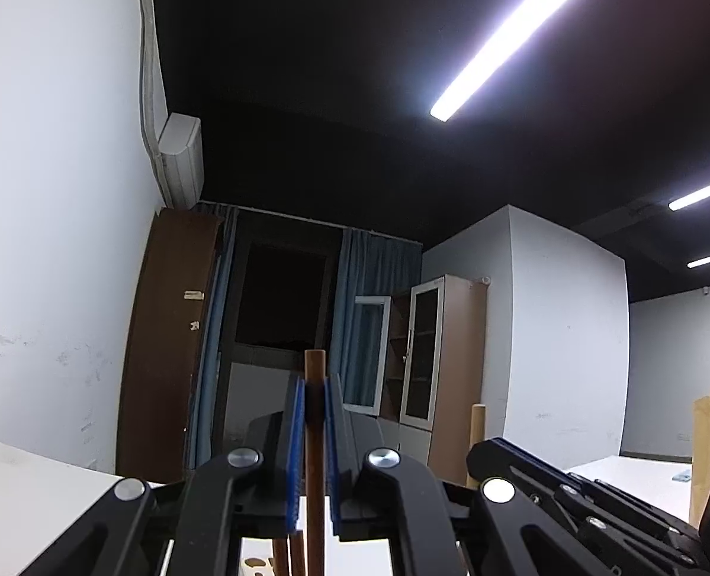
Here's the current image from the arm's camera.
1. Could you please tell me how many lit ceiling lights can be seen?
There are three lit ceiling lights in view.
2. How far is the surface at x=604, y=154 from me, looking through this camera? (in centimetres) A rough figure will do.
205 cm.
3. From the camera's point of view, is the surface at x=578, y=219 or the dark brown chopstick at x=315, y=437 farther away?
The surface at x=578, y=219.
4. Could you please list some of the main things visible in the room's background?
Blue curtains, cabinets, a window, white walls
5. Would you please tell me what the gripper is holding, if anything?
The gripper is holding an upright brown stick between its jaws.
